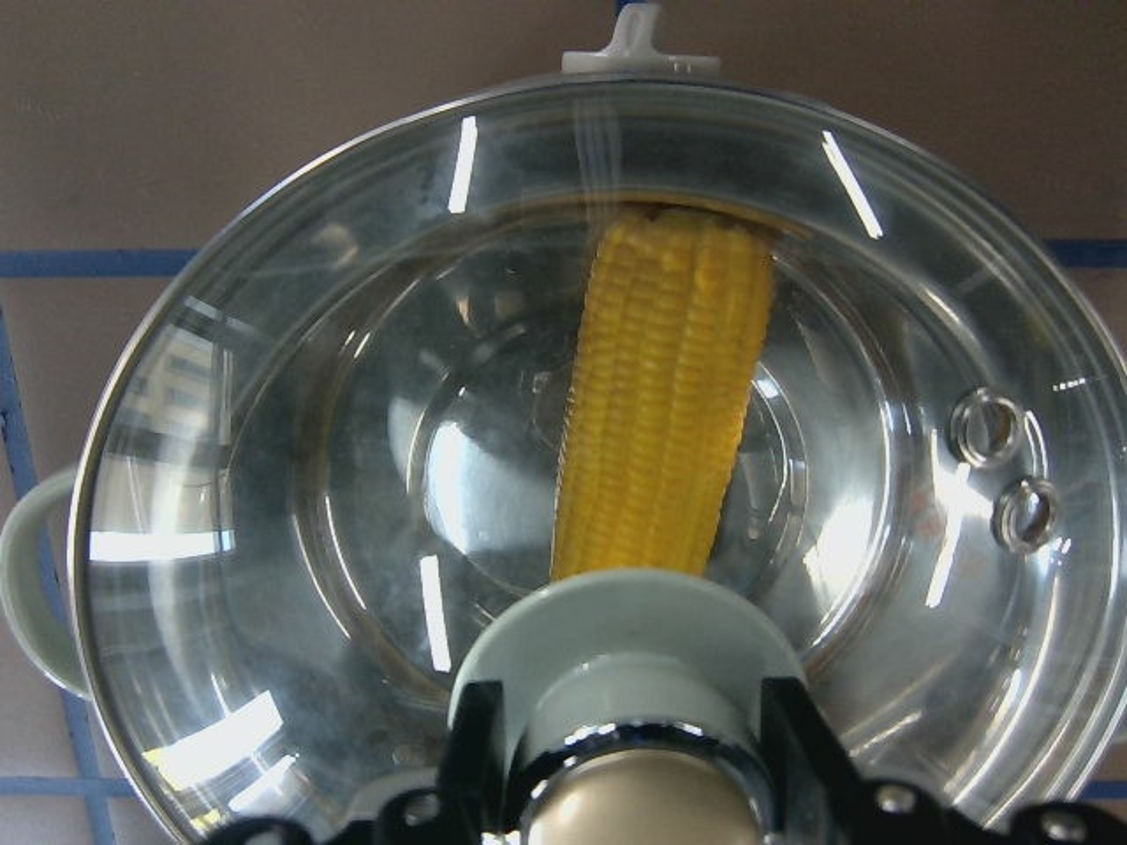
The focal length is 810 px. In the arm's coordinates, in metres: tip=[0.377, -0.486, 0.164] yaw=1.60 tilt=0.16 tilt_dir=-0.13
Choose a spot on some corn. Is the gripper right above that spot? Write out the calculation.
Corn: at (682, 282)
Spot straight below the gripper: (617, 567)
Error right in the picture ≈ 0.016 m
Error up in the picture ≈ 0.080 m
Picture right, in the arm's axes = (cos(yaw), sin(yaw)) = (cos(1.60), sin(1.60)) = (-0.029, 1.000)
Picture up, in the arm's axes = (-sin(yaw), cos(yaw)) = (-1.000, -0.029)
Move = error right × picture right + error up × picture up = 0.016 × (-0.029, 1.000) + 0.080 × (-1.000, -0.029) = (-0.080, 0.014) m
New position = tip + move = (0.377, -0.486) + (-0.080, 0.014) = (0.297, -0.472) m
Length of the move = √((-0.080)² + 0.014²) = 0.081 m
Lined up (within 0.02 m)? 0.081 ≥ 0.02, so no
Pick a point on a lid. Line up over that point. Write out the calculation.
Lid: at (314, 509)
Spot straight below the gripper: (617, 567)
Error right in the picture ≈ -0.090 m
Error up in the picture ≈ 0.012 m
Picture right, in the arm's axes = (cos(yaw), sin(yaw)) = (cos(1.60), sin(1.60)) = (-0.029, 1.000)
Picture up, in the arm's axes = (-sin(yaw), cos(yaw)) = (-1.000, -0.029)
Move = error right × picture right + error up × picture up = -0.090 × (-0.029, 1.000) + 0.012 × (-1.000, -0.029) = (-0.009, -0.090) m
New position = tip + move = (0.377, -0.486) + (-0.009, -0.090) = (0.368, -0.576) m
Length of the move = √((-0.009)² + (-0.090)²) = 0.090 m
Lined up before moving (within 0.02 m)? 0.090 ≥ 0.02, so no
